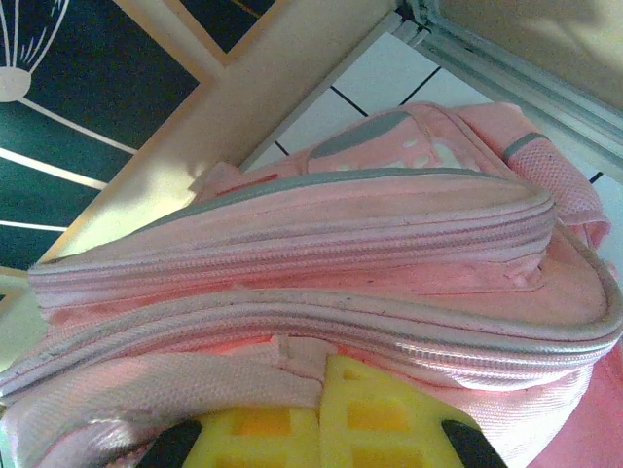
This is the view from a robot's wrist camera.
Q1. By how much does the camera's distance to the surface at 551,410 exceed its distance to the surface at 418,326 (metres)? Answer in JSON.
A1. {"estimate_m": 0.026}

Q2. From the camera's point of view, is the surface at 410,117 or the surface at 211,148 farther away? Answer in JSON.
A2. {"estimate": "surface at 211,148"}

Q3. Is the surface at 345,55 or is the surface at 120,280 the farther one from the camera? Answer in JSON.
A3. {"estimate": "surface at 345,55"}

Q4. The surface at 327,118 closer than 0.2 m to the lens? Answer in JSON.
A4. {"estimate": false}

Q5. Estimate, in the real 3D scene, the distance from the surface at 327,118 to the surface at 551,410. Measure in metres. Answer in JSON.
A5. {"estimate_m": 0.416}

